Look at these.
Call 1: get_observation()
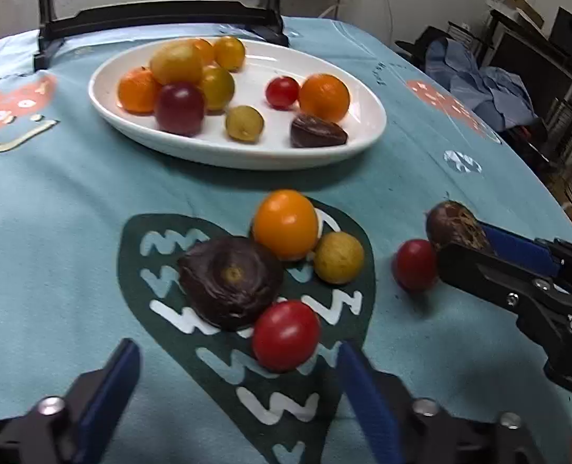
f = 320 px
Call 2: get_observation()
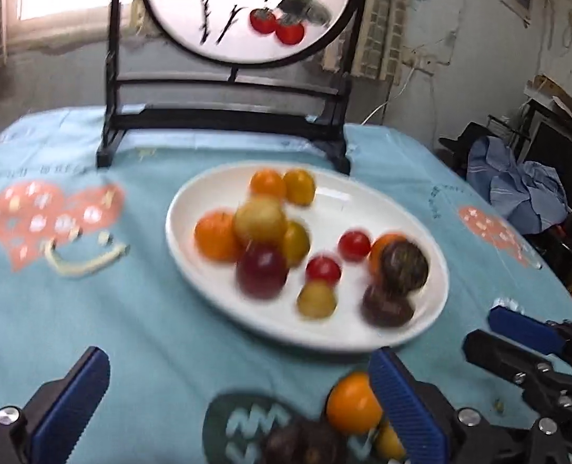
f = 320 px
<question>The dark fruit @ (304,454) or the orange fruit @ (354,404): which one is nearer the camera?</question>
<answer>The dark fruit</answer>
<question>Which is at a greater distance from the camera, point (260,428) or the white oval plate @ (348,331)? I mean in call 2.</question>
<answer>The white oval plate @ (348,331)</answer>
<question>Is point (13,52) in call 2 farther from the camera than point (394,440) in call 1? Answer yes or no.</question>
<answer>Yes</answer>
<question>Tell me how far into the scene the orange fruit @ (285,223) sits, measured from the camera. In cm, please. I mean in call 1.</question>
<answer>15.5 centimetres</answer>
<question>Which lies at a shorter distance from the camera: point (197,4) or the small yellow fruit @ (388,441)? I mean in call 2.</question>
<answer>The small yellow fruit @ (388,441)</answer>
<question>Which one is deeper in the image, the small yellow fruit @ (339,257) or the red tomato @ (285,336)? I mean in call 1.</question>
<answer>The small yellow fruit</answer>
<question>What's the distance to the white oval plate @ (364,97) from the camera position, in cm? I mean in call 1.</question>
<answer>28.9 centimetres</answer>
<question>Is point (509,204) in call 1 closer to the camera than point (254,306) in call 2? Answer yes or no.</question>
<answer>No</answer>
